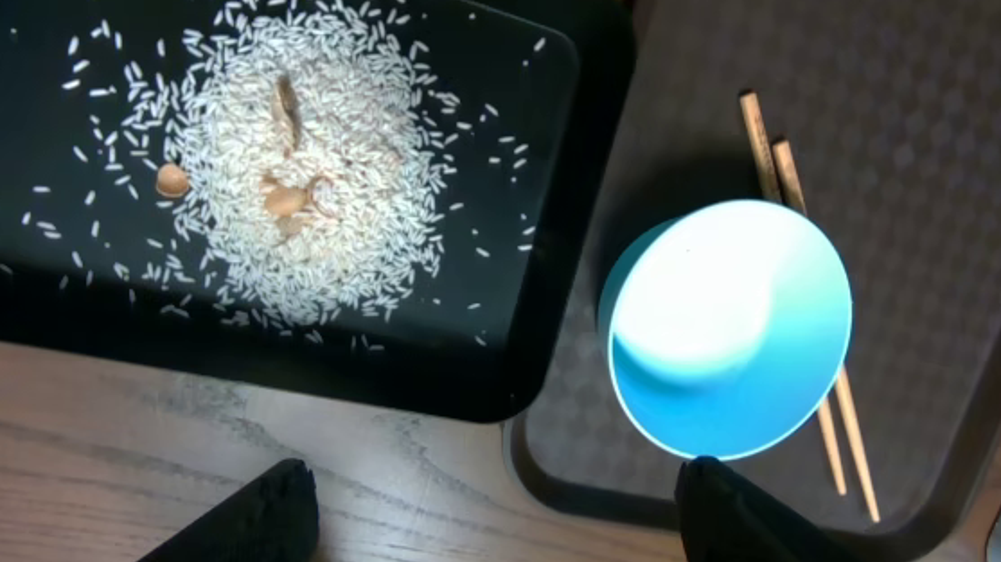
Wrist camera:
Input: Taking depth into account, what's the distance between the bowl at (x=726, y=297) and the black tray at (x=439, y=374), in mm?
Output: About 153 mm.
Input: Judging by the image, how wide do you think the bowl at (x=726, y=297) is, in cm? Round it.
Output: Roughly 12 cm.
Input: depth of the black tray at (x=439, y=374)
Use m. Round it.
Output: 0.28 m or so.
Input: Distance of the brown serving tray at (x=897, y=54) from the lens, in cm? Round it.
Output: Maybe 30 cm.
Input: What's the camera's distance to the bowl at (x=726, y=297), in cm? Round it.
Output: The depth is 30 cm.
